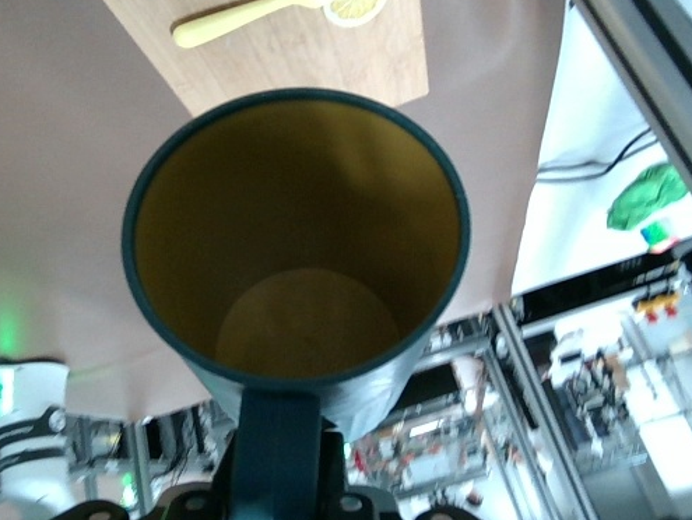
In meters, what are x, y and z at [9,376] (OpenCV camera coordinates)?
(-0.629, 0.218, 0.969)

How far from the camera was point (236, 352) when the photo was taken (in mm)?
196

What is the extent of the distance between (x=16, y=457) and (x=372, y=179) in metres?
1.04

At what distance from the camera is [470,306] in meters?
1.51

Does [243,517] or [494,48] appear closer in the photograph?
[243,517]

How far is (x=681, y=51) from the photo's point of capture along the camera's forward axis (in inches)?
14.97

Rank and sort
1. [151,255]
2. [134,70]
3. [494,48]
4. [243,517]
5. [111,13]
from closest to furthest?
[243,517], [151,255], [111,13], [134,70], [494,48]

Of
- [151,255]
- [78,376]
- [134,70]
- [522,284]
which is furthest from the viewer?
[522,284]

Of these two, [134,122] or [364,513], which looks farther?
[134,122]

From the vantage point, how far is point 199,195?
156 millimetres

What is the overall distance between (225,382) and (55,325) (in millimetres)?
916

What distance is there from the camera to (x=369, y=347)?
7.83 inches

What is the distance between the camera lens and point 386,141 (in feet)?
0.48

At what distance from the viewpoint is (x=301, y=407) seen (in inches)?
4.60

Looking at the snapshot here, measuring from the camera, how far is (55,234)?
66.5 cm

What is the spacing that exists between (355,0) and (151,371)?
103.5cm

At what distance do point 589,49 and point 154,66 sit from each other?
487 mm

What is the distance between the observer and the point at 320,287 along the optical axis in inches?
8.22

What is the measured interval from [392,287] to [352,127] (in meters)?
0.07

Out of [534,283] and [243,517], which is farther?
[534,283]

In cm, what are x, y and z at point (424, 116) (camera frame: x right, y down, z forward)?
(9.4, -17.3, 66.7)

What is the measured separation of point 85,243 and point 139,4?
38.5cm

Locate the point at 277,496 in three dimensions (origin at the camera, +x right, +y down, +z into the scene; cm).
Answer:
(-1.4, 5.0, 11.2)
